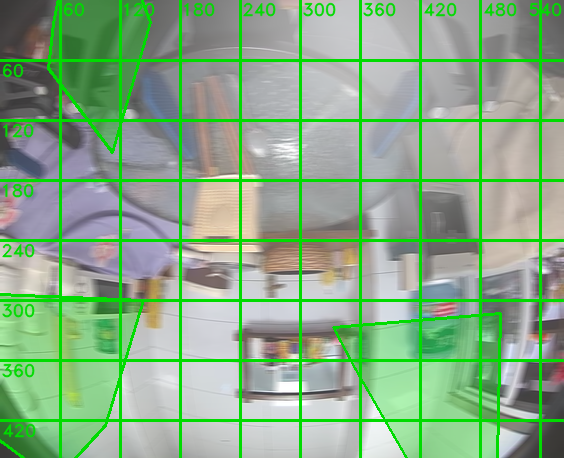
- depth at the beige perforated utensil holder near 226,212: 41.6 cm
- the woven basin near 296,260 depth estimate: 101.9 cm
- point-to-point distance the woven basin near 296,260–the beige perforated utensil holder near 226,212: 66.1 cm
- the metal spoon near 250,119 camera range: 29.1 cm
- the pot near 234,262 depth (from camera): 100.3 cm
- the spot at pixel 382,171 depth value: 43.2 cm
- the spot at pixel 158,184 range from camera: 47.5 cm
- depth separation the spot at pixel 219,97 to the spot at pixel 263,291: 114.4 cm
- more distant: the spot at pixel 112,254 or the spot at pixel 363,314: the spot at pixel 363,314
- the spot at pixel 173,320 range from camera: 131.5 cm
